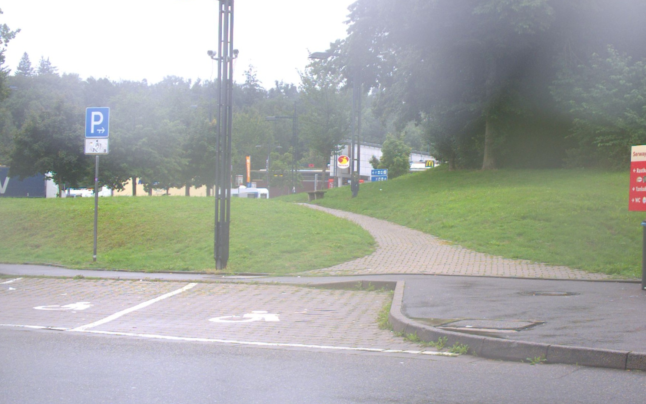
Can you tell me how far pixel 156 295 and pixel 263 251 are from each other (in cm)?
600

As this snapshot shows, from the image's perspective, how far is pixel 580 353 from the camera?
1098cm

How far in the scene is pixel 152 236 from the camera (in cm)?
2806

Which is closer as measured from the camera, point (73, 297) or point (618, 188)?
point (73, 297)

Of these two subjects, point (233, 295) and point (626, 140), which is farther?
point (626, 140)

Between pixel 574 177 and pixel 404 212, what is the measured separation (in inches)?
264

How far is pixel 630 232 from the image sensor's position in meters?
28.1

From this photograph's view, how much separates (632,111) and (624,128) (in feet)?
1.95

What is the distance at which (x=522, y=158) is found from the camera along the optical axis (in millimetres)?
50701

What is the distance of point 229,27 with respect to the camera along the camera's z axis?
76.6 ft

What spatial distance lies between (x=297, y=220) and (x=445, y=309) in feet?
42.8

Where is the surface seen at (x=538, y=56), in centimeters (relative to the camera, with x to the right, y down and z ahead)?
(854, -570, 5029)

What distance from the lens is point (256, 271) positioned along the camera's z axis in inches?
897

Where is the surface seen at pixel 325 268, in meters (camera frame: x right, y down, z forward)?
(0.04, 1.19, 22.89)

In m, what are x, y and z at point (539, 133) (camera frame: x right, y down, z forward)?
(8.48, -2.66, 49.75)

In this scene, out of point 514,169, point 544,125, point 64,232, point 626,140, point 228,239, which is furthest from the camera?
point 544,125

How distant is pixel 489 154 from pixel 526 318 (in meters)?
36.7

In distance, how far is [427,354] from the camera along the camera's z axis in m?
12.2

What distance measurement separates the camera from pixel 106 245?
92.2 feet

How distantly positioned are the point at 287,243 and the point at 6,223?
893cm

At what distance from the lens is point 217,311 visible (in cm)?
1688

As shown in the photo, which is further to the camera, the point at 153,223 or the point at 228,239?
the point at 153,223

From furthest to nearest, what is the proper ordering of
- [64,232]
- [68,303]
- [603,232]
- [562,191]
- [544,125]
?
1. [544,125]
2. [562,191]
3. [64,232]
4. [603,232]
5. [68,303]
